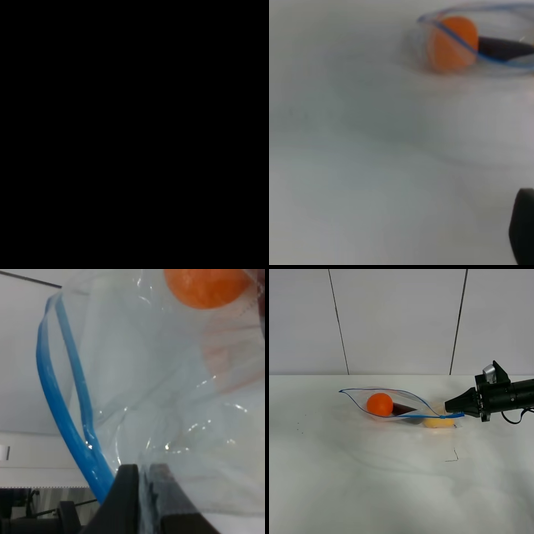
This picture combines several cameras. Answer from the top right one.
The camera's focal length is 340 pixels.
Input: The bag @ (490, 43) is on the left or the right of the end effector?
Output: right
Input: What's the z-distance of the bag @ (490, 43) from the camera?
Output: 50.1 cm
